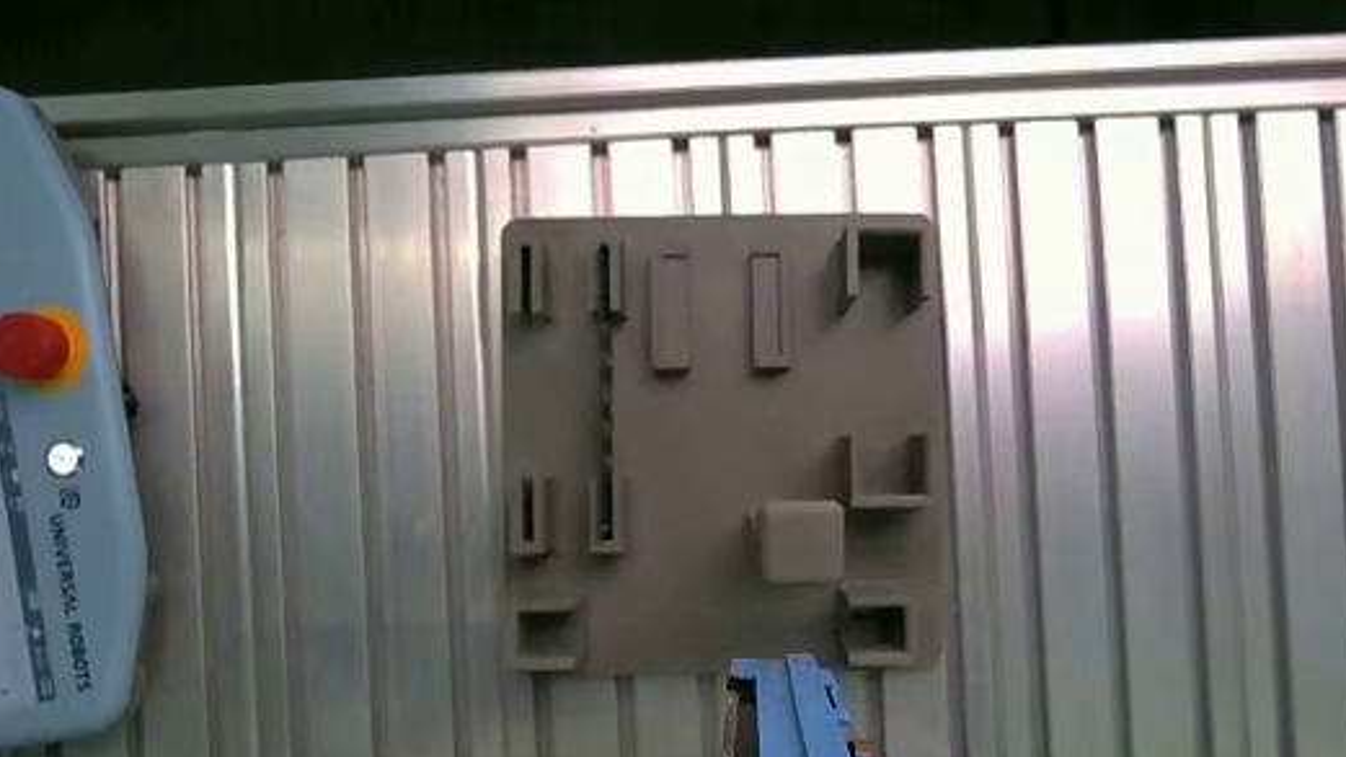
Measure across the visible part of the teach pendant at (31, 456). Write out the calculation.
Actual span ≈ 28.7 cm
Opposite edges: (31, 104), (31, 745)
Apparent span = 745 − 104 = 641 px
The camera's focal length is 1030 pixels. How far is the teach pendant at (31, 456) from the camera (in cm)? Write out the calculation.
Depth = focal length × actual span / apparent span = 1030 × 28.7 / 641 = 46.1 cm
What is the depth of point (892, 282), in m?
0.486
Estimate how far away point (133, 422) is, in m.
0.490
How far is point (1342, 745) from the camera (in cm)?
49.3
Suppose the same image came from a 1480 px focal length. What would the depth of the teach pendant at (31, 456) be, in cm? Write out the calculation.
Depth = focal length × actual span / apparent span = 1480 × 28.7 / 641 = 66.3 cm
